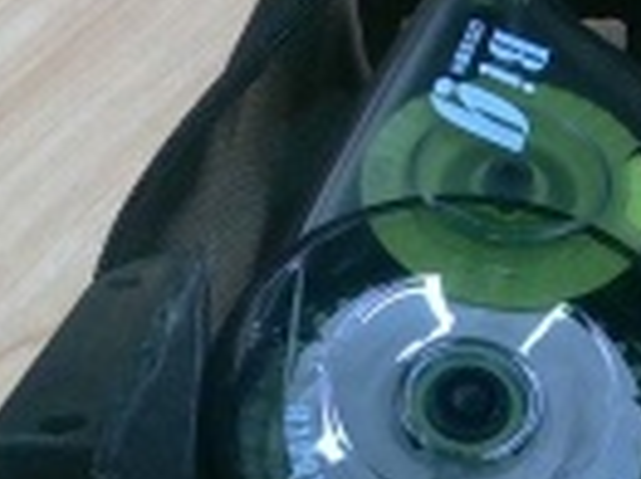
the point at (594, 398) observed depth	9.1 cm
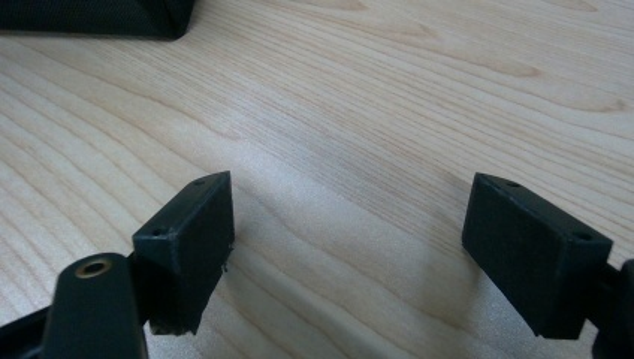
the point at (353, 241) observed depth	10.3 cm
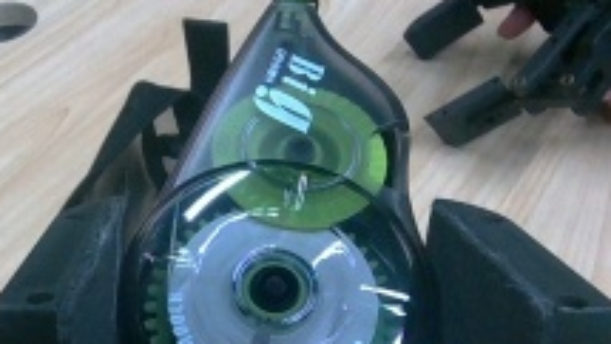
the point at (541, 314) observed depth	7.5 cm
